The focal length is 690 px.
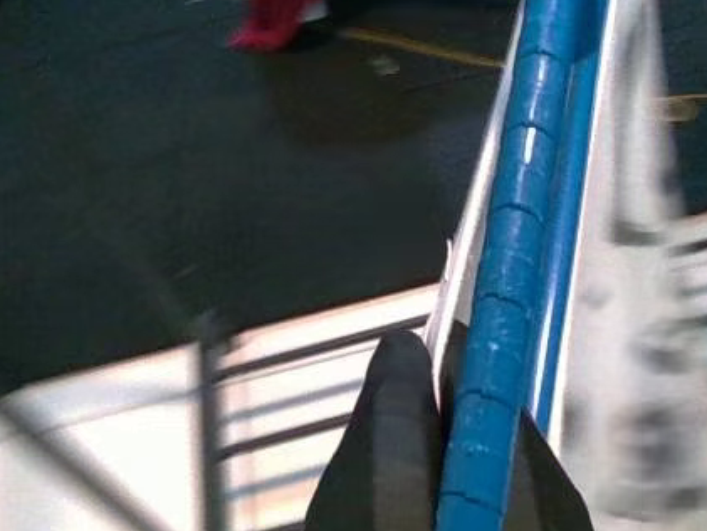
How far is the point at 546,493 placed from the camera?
2.62 inches

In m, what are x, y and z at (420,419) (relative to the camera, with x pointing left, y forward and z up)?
(-0.007, 0.073, -0.017)

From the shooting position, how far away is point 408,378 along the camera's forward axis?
8.0cm

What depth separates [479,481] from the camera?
6.0 cm

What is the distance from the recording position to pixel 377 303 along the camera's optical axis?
0.983m

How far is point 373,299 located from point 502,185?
911mm

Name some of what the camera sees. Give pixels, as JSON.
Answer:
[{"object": "blue hanger", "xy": [516, 304]}]

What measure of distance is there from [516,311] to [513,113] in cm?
2.8

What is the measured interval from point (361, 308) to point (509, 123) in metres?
0.906

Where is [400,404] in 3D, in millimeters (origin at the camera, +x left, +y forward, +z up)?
(-5, 76, -16)

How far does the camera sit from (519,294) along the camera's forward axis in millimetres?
69

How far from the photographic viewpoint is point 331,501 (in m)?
0.070

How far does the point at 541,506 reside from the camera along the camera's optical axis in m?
0.065

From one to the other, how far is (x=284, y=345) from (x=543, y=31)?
904 mm

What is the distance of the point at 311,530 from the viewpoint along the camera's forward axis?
72 millimetres
